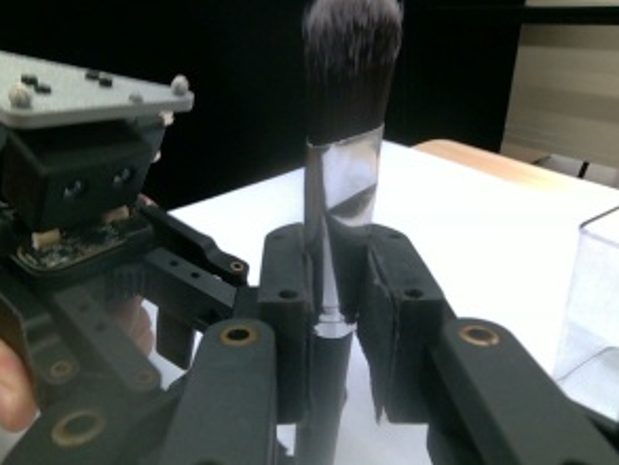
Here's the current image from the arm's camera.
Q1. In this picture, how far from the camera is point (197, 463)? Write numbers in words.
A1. Four centimetres

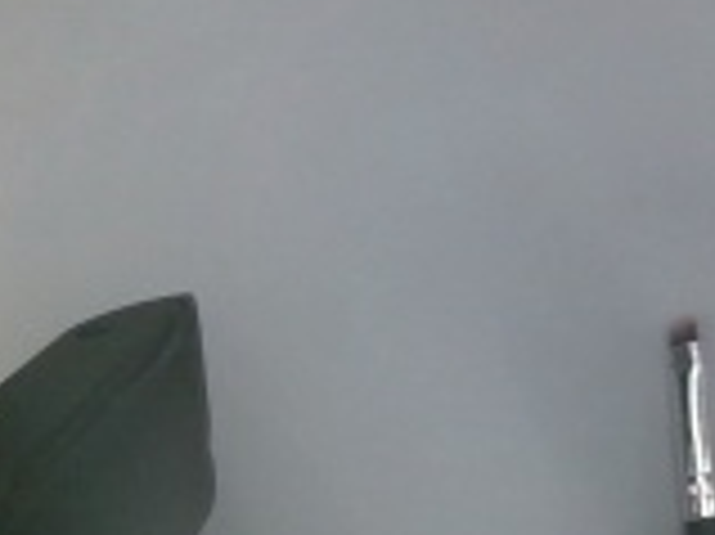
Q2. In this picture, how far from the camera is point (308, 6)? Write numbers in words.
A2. Twenty-two centimetres

